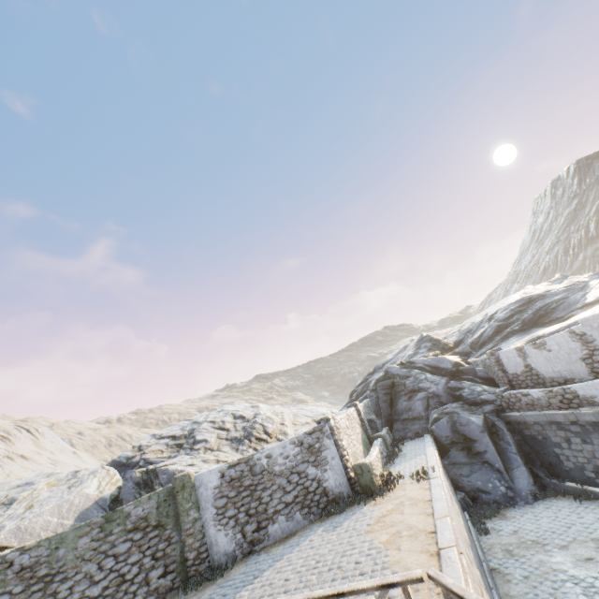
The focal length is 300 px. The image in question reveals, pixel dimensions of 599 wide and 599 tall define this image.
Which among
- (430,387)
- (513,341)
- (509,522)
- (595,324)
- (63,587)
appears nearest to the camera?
(63,587)

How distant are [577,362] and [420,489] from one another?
8.98 meters

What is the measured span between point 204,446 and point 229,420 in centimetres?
376

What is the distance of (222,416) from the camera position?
73.9ft

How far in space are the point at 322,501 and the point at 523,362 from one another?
12.2 meters

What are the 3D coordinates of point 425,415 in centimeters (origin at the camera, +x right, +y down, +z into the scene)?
(770, 707, 1833)

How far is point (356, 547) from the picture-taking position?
8.09 m

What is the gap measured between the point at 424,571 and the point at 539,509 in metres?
10.7

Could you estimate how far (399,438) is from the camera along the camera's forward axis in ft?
63.5

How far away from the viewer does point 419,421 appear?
18594 millimetres

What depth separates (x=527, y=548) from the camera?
10.7 metres

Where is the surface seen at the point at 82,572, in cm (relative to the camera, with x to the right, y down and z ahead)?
(-675, 850, 933)

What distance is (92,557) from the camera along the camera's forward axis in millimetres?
9516

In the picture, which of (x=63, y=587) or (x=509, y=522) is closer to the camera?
(x=63, y=587)

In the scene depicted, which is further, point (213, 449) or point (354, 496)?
point (213, 449)

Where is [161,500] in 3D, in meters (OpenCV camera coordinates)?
(-4.83, 7.03, 10.48)

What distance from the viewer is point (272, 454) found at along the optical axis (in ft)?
38.9

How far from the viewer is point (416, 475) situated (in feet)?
38.1

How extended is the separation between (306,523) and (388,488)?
3328 mm

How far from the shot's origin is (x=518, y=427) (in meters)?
15.5

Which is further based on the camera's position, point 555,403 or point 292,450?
point 555,403

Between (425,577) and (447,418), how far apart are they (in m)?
12.5

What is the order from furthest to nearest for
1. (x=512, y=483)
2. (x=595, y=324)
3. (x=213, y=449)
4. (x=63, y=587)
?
(x=213, y=449)
(x=512, y=483)
(x=595, y=324)
(x=63, y=587)
